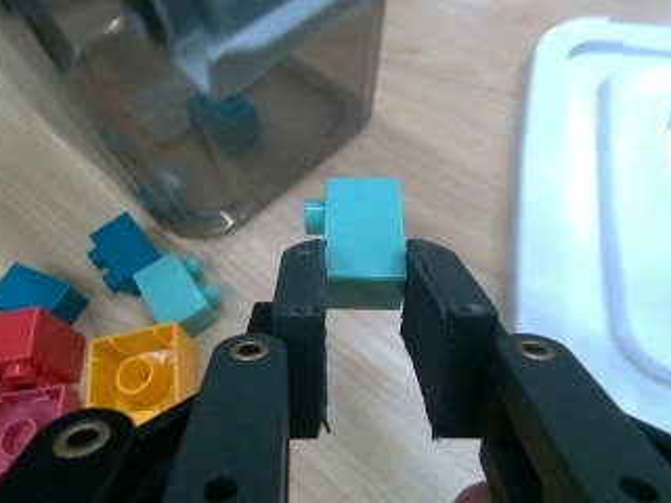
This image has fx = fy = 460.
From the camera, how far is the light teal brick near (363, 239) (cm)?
about 11.6 centimetres
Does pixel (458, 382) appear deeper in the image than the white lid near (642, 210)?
nope
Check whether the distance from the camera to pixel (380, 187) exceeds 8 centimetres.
yep
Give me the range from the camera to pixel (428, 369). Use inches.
about 3.3 inches
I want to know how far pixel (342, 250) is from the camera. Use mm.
about 113 millimetres
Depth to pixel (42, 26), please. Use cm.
about 9.5 centimetres
